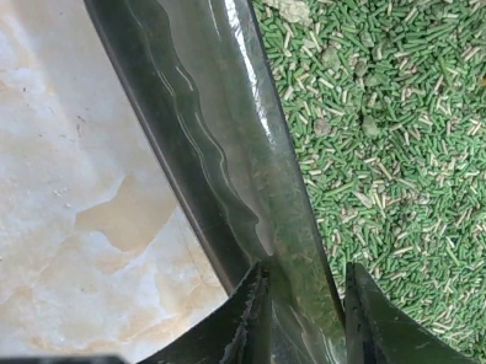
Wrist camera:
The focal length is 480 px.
**Question:** Let me know the depth of point (183, 89). Measure in millimeters.
**Answer:** Roughly 132 millimeters

**Question:** Where along the depth axis is point (379, 141), counting from the camera? Measure in millimeters.
**Answer:** Roughly 193 millimeters

**Question:** distance from point (191, 12) to point (35, 157)? Measure in millimeters.
**Answer:** Roughly 125 millimeters

